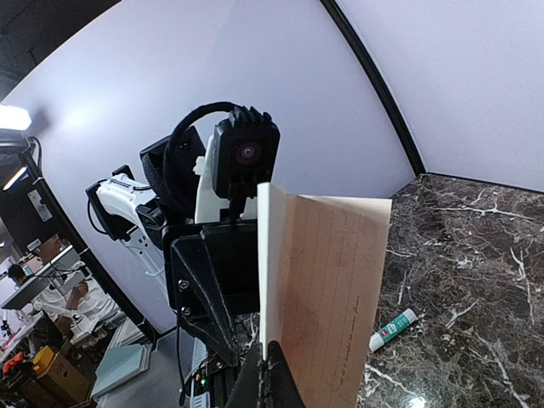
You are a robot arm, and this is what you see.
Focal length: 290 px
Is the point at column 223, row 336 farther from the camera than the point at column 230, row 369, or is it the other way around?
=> The point at column 230, row 369
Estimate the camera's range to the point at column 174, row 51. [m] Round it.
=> About 0.70 m
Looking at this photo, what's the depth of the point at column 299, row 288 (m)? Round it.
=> About 0.10 m
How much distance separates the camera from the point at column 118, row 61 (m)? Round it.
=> About 0.67 m
